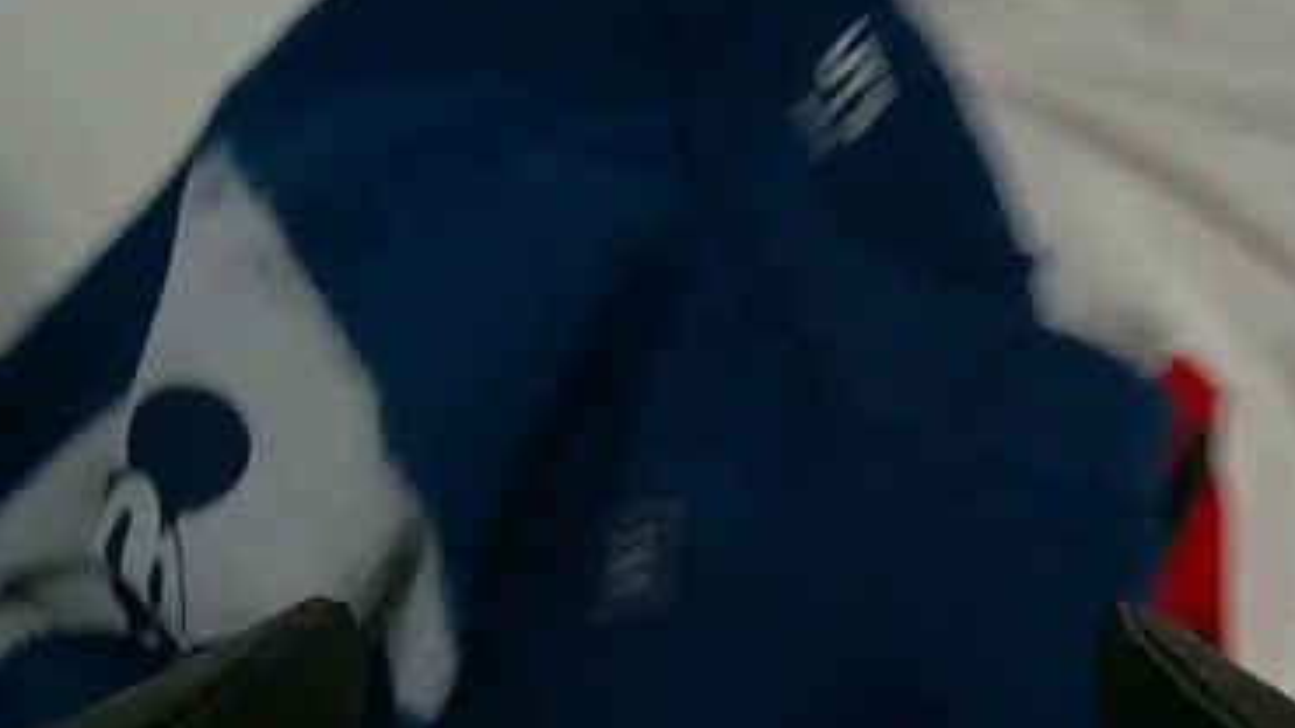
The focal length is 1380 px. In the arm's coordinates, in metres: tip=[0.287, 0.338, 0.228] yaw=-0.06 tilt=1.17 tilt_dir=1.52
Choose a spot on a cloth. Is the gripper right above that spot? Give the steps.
Cloth: at (575, 313)
Where the gripper would land: (748, 714)
Error right in the picture ≈ -0.033 m
Error up in the picture ≈ 0.072 m
Picture right, in the arm's axes = (cos(yaw), sin(yaw)) = (cos(-0.06), sin(-0.06)) = (0.998, -0.060)
Picture up, in the arm's axes = (-sin(yaw), cos(yaw)) = (0.060, 0.998)
Move = error right * picture right + error up * picture up = -0.033 * (0.998, -0.060) + 0.072 * (0.060, 0.998) = (-0.029, 0.074) m
Goal = tip + move = (0.287, 0.338) + (-0.029, 0.074) = (0.258, 0.412) m
Distance to move = sqrt((-0.029)^2 + 0.074^2) = 0.079 m
Lined up (within 0.02 m)? 0.079 >= 0.02, so no
